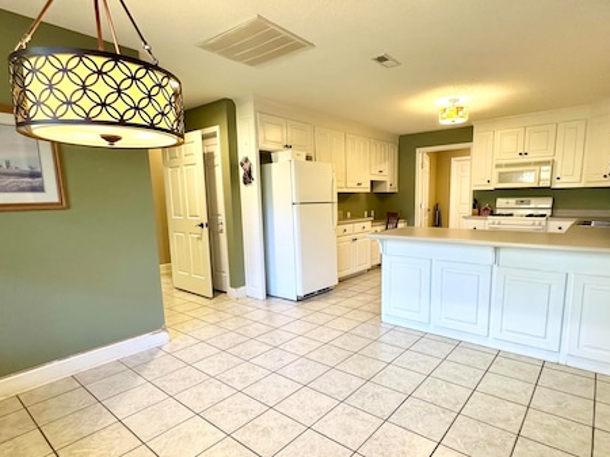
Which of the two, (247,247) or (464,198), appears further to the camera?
(464,198)

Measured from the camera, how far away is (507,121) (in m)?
5.29

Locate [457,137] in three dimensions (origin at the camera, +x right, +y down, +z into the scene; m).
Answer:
(2.74, -1.59, 6.06)

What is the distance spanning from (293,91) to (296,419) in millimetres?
3409

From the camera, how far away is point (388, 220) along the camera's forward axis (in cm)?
574

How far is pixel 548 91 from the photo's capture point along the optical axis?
3975 millimetres

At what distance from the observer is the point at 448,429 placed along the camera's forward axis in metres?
1.78

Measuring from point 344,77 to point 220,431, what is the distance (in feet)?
10.9

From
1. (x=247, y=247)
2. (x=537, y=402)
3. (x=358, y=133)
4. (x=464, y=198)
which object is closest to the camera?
(x=537, y=402)

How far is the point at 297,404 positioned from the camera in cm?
207

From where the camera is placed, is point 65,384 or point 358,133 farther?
point 358,133

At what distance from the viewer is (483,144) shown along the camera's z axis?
553 cm

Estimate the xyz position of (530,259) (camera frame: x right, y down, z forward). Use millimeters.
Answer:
(1746, 247, 2520)

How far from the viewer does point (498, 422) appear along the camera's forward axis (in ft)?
5.94

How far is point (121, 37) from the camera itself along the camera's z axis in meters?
2.83

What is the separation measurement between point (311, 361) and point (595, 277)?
2134 mm

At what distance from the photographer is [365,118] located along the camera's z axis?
17.7 ft

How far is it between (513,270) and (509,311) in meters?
0.34

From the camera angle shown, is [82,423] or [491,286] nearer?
[82,423]

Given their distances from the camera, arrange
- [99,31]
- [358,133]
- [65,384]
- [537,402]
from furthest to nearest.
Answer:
1. [358,133]
2. [65,384]
3. [537,402]
4. [99,31]

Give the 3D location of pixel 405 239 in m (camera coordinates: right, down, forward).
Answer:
(0.93, 0.11, 3.05)

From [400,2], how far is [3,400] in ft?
12.1

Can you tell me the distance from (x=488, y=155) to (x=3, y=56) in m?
5.83
